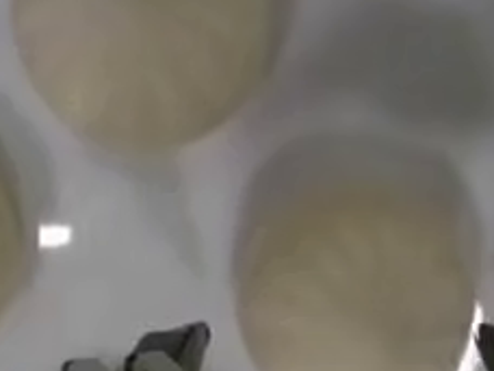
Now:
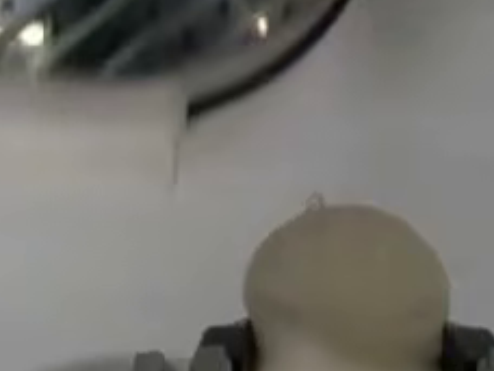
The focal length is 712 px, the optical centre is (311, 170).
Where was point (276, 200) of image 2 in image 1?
out of view
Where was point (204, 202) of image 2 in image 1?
out of view
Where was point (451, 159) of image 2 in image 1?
out of view
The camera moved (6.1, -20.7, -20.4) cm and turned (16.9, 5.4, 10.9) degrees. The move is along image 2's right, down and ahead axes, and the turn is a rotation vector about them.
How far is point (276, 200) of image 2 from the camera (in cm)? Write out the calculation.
In image 1: out of view, so can't triangulate
Depth: about 51.0 cm
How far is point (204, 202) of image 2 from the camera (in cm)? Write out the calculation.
In image 1: out of view, so can't triangulate
Depth: about 49.9 cm
